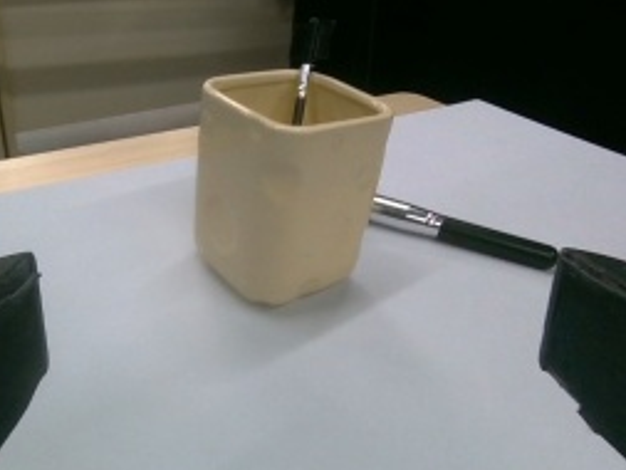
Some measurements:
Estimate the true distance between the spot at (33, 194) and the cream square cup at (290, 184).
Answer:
approx 215 millimetres
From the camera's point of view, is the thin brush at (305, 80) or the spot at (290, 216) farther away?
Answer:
The thin brush at (305, 80).
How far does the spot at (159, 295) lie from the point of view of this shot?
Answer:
About 294 millimetres.
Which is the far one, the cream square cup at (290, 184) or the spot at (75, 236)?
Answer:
The spot at (75, 236) is the more distant one.
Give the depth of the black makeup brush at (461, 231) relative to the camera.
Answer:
Roughly 384 millimetres.
